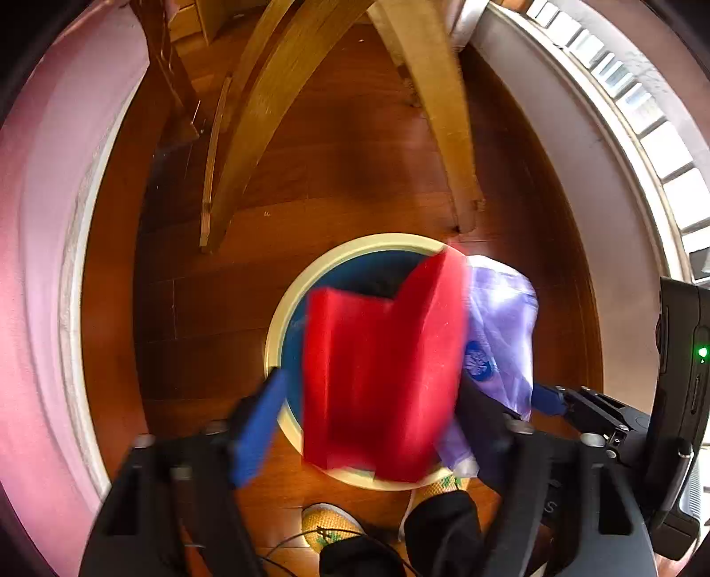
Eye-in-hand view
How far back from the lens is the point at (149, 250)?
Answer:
About 42.1 centimetres from the camera.
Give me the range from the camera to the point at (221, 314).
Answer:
About 44.0 centimetres from the camera.
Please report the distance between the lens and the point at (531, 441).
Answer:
Close to 7.0 centimetres.
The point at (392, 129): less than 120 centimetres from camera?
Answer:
Yes
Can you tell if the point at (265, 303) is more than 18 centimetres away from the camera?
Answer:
Yes
